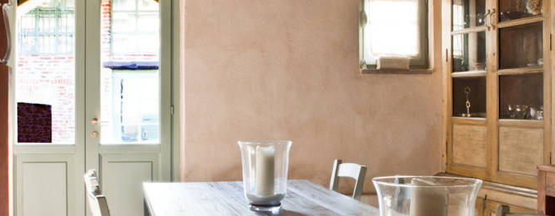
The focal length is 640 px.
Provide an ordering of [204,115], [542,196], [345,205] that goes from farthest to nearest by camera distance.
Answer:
[204,115] > [542,196] > [345,205]

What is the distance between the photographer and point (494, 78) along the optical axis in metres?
3.97

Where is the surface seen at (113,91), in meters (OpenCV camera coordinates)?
(-1.13, -0.12, 4.40)

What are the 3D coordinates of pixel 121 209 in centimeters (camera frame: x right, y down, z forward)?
(-106, 70, 437)

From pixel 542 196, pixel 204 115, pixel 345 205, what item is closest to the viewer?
pixel 345 205

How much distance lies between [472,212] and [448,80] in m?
3.36

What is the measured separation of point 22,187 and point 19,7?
1237mm

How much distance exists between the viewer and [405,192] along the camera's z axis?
126 cm

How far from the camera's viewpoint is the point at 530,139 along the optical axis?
3.74 metres

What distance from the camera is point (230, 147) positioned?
439 cm

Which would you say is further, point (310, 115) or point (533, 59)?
point (310, 115)

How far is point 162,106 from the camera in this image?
4.42m

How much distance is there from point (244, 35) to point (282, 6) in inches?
13.2

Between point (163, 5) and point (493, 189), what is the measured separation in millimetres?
2462

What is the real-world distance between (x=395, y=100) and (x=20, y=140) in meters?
2.62

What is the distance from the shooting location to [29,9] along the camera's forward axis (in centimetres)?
436

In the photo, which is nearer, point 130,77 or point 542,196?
point 542,196

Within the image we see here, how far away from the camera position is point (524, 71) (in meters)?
3.74

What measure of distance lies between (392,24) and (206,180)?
5.61 ft

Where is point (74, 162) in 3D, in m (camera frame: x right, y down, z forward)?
(-1.38, 0.37, 4.35)

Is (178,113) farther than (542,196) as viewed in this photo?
Yes

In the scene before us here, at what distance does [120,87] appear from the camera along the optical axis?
440 cm

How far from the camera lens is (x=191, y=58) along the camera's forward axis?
432 centimetres
